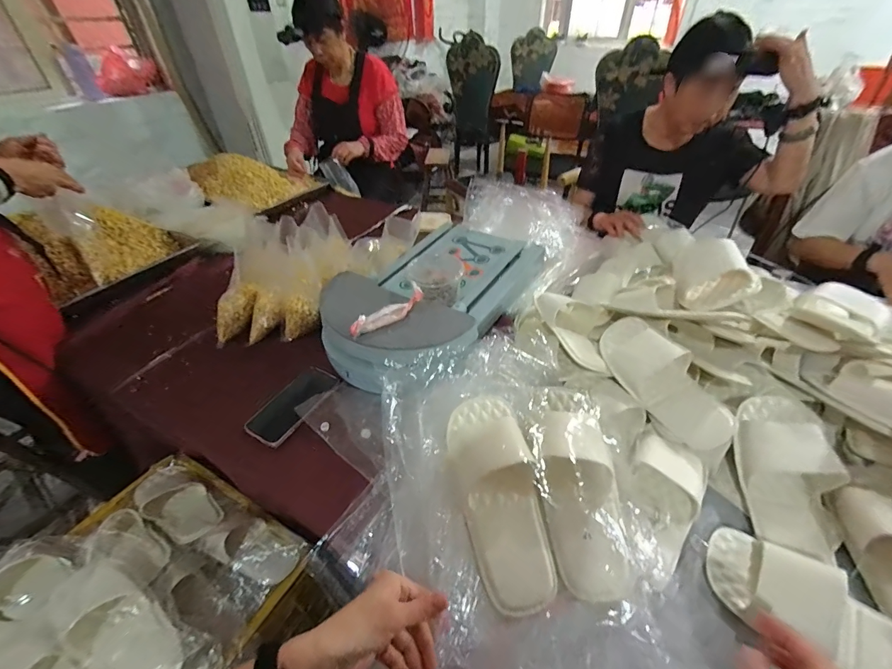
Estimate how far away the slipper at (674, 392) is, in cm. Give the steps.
Edges: (616, 322), (726, 447)
Physical size parallel to the image plane ≈ 25.9 cm
Size in the image = √((726 − 616)² + (447 − 322)²) = 167 px
Focal length ≈ 380 px
Distance = focal length × physical size ÷ size in the image = 380 × 25.9 ÷ 167 = 58.9 cm
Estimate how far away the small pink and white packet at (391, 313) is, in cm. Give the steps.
Edges: (350, 335), (422, 291)
Physical size parallel to the image plane ≈ 14.8 cm
Size in the image = √((422 − 350)² + (335 − 291)²) = 84 px
Distance = focal length × physical size ÷ size in the image = 380 × 14.8 ÷ 84 = 67.0 cm
